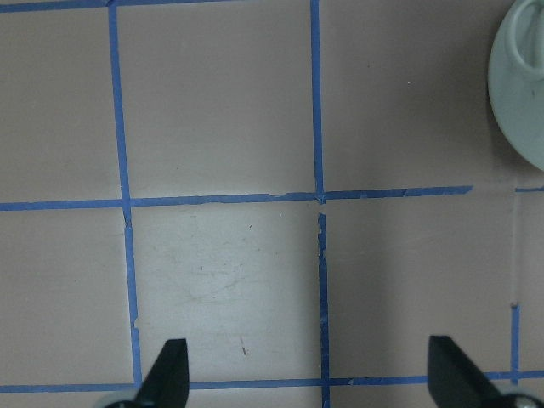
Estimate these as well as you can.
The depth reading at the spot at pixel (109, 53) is 468 millimeters.
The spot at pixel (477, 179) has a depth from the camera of 475 millimeters.
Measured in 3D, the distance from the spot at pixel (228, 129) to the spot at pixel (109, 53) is 168 millimeters.
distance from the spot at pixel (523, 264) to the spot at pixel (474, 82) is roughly 231 millimeters
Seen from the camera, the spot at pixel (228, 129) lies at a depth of 475 millimeters.
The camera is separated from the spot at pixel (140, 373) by 505 millimeters.
